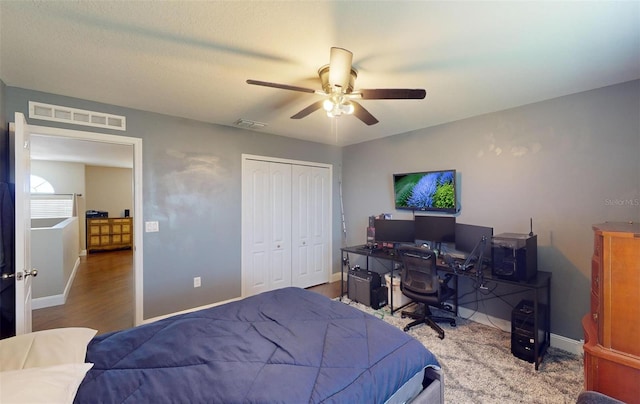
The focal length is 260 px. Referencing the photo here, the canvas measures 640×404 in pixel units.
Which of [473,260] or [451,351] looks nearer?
[451,351]

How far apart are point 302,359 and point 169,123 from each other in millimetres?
3004

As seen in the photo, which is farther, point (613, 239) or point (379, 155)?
point (379, 155)

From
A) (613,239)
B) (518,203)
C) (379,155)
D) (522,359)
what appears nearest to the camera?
(613,239)

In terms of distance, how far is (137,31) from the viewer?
1615mm

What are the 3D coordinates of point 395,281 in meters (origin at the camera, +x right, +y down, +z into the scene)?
(1.00, 1.05, 3.51)

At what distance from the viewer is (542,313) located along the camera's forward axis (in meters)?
2.46

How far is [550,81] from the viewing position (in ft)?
7.39

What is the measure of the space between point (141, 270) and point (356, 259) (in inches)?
123

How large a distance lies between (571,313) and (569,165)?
1.41 m

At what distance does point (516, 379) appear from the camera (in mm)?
2107

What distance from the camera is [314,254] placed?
4512mm

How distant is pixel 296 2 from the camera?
1.38 m

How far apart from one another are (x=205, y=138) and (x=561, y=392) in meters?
4.19

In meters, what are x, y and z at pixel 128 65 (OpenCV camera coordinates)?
(-1.45, -1.03, 2.00)

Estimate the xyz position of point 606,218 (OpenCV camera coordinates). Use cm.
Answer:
(253, 15, 234)

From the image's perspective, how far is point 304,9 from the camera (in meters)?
1.43

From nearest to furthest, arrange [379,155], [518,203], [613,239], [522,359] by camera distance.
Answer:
[613,239]
[522,359]
[518,203]
[379,155]

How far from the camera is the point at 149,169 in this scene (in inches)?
118

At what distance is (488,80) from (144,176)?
3.54m

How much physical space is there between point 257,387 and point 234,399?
0.10 meters

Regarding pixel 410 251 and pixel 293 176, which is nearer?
pixel 410 251

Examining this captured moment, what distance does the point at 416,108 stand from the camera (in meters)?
2.88
